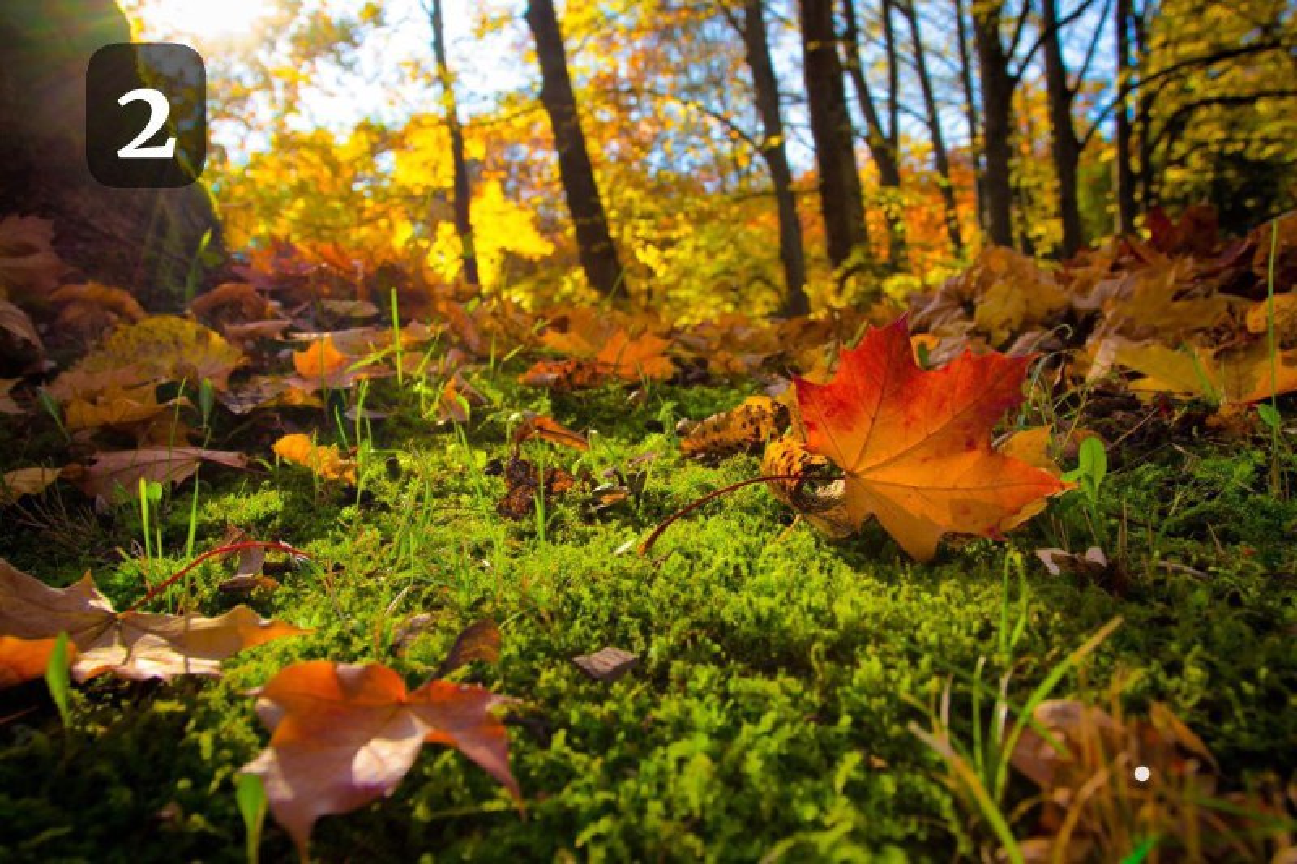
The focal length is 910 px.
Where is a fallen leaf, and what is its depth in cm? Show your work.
Pixel: (363, 738)
Opposite edges: (243, 767), (496, 718)
Apparent span = √((496 - 243)² + (767 - 718)²) = 258 px
True span ≈ 7.1 cm
Depth = focal length · true span / apparent span = 910 · 7.1 / 258 = 25.0 cm
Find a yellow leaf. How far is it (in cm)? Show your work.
Pixel: (315, 457)
Opposite edges: (276, 441), (355, 477)
Apparent span = √((355 - 276)² + (477 - 441)²) = 87 px
True span ≈ 4.9 cm
Depth = focal length · true span / apparent span = 910 · 4.9 / 87 = 51.3 cm
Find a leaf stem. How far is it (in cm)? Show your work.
Pixel: (717, 495)
Opposite edges: (636, 550), (838, 477)
Apparent span = √((838 - 636)² + (550 - 477)²) = 215 px
True span ≈ 8.9 cm
Depth = focal length · true span / apparent span = 910 · 8.9 / 215 = 37.7 cm
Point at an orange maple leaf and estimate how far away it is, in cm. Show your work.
Pixel: (923, 441)
Opposite edges: (796, 380), (1027, 506)
Apparent span = √((1027 - 796)² + (506 - 380)²) = 263 px
True span ≈ 9.6 cm
Depth = focal length · true span / apparent span = 910 · 9.6 / 263 = 33.2 cm
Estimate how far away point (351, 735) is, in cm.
25.3
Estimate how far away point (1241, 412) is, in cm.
46.5
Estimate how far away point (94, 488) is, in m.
0.490
